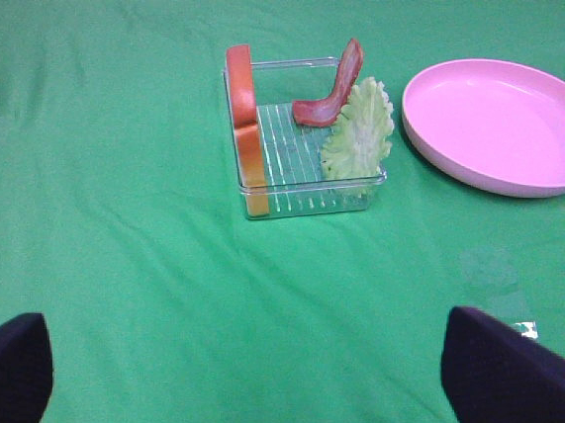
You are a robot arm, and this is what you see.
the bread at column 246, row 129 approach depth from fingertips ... 287 mm
